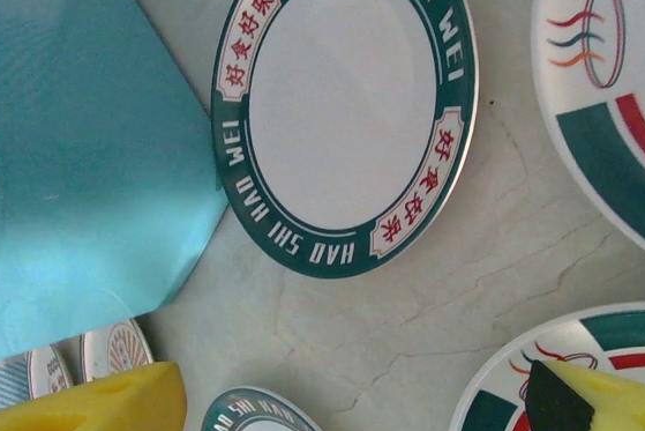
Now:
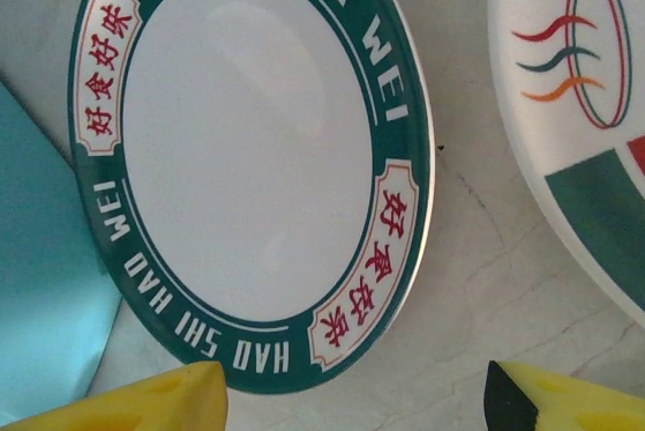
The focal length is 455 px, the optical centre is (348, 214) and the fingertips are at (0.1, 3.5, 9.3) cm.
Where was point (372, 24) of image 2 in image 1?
[447, 14]
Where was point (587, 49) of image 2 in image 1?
[596, 34]
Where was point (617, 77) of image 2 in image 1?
[614, 55]
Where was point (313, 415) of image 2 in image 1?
[366, 307]
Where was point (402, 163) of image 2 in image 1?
[455, 109]
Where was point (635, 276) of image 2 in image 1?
[617, 197]
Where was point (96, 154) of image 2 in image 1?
[228, 99]
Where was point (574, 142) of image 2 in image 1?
[579, 95]
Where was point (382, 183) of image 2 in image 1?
[440, 125]
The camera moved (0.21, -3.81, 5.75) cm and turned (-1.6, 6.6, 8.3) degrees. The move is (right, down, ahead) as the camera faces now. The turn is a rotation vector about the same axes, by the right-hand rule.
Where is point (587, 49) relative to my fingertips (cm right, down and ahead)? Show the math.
In image 1: (596, 34)
Lens distortion: small
Corrected for the turn = (596, 34) rotated by (1.6, -6.6, -8.3) degrees = (507, 0)
Parallax in x = 507 − 587 = -80 px
Pixels from centre = 507 − 348 = 159 px
Depth = (focal length × move right − pixels from centre × move ahead) ÷ parallax = (455 × 0.21 − 159 × 5.75) ÷ (-80) = (95.55 − 914.25) ÷ (-80) = -818.7 ÷ (-80) = 10.2 cm
Right of the camera = (x − centre x) × depth ÷ focal length = (587 − 348) × 10.2 ÷ 455 = 5.4 cm
Down from the camera = (y − centre y) × depth ÷ focal length = (49 − 214) × 10.2 ÷ 455 = -3.7 cm
From the fingertips = (right, down, depth) − fingertips = (5.4, -3.7, 10.2) − (0.1, 3.5, 9.3) = (5.3, -7.2, 0.9) cm
Between the fingers? no
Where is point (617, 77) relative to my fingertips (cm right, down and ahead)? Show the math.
In image 1: (614, 55)
Lens distortion: small
Corrected for the turn = (614, 55) rotated by (1.6, -6.6, -8.3) degrees = (526, 18)
Parallax in x = 526 − 617 = -91 px
Pixels from centre = 526 − 348 = 178 px
Depth = (focal length × move right − pixels from centre × move ahead) ÷ parallax = (455 × 0.21 − 178 × 5.75) ÷ (-91) = (95.55 − 1023.5) ÷ (-91) = -927.95 ÷ (-91) = 10.2 cm
Right of the camera = (x − centre x) × depth ÷ focal length = (617 − 348) × 10.2 ÷ 455 = 6.0 cm
Down from the camera = (y − centre y) × depth ÷ focal length = (77 − 214) × 10.2 ÷ 455 = -3.1 cm
From the fingertips = (right, down, depth) − fingertips = (6.0, -3.1, 10.2) − (0.1, 3.5, 9.3) = (5.9, -6.6, 0.9) cm
Between the fingers? no
